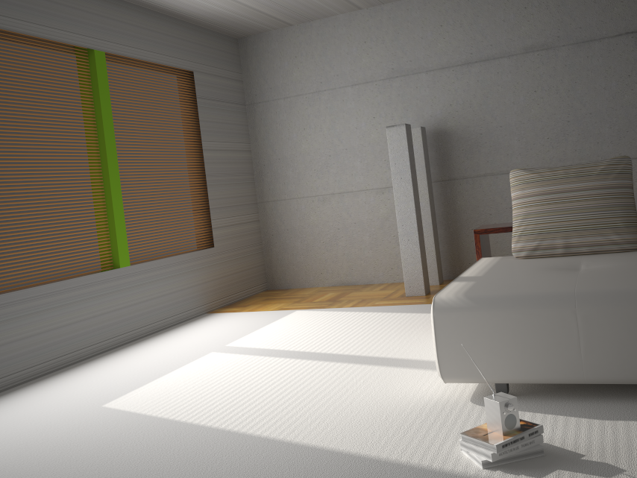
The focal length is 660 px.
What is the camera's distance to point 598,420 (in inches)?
113

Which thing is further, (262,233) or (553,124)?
(262,233)

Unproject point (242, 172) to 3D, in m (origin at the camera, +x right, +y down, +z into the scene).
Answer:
(-0.92, -0.80, 7.88)

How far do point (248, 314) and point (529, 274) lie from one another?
3535 millimetres

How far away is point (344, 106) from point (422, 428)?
16.9 feet

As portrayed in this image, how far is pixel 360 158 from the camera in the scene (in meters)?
7.57

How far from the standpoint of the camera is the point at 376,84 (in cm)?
740

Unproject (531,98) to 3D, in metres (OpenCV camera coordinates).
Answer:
(2.21, -1.46, 6.77)

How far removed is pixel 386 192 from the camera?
24.6 ft

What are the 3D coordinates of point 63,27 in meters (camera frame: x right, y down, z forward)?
(-2.12, -1.76, 5.38)

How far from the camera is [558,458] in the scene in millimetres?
2556

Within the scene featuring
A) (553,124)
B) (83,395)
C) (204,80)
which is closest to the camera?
(83,395)

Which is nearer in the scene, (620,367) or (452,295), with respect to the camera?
(620,367)

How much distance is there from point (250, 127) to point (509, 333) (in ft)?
18.2

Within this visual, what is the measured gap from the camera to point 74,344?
5.27 meters

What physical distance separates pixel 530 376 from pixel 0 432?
2.85 m

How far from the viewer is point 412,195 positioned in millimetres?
6400

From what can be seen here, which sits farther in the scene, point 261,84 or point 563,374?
point 261,84

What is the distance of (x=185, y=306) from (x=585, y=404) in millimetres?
4394

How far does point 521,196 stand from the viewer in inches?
177

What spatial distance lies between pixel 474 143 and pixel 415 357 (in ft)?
11.4

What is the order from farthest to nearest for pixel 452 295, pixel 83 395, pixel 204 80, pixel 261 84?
pixel 261 84 → pixel 204 80 → pixel 83 395 → pixel 452 295

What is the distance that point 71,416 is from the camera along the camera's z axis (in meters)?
3.86
